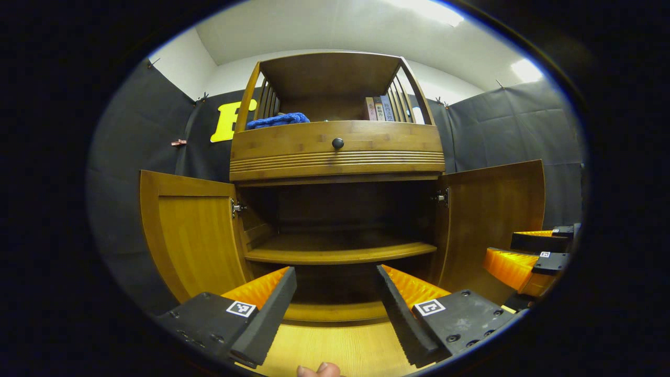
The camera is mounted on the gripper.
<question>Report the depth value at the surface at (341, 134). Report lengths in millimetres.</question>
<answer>I'd estimate 384 millimetres.</answer>
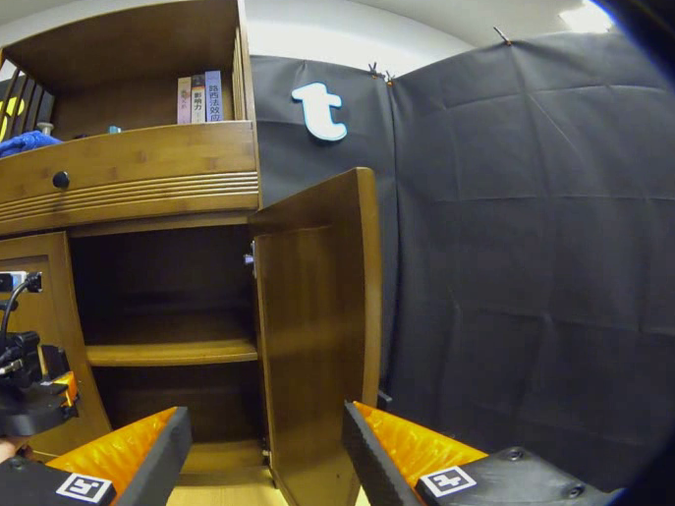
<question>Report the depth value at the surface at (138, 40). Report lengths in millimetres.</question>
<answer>I'd estimate 460 millimetres.</answer>
